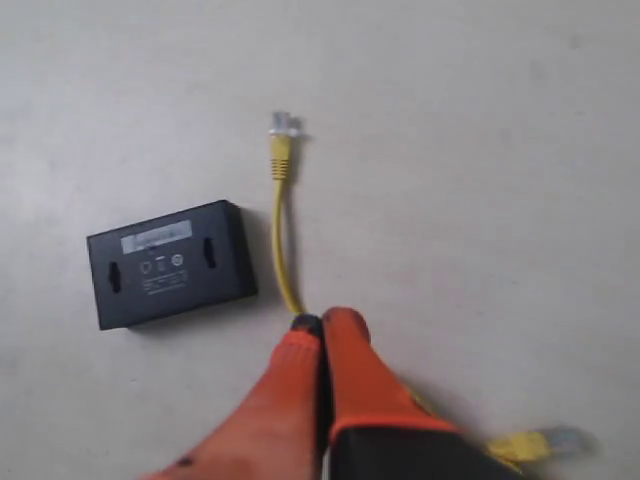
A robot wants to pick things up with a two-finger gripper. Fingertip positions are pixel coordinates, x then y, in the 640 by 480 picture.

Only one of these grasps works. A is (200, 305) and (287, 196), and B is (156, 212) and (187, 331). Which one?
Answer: B

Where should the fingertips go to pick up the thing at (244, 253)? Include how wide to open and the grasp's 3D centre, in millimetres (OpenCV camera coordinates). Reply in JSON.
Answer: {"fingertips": [[169, 205], [190, 334]], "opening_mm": 76, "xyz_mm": [-79, 27, 281]}

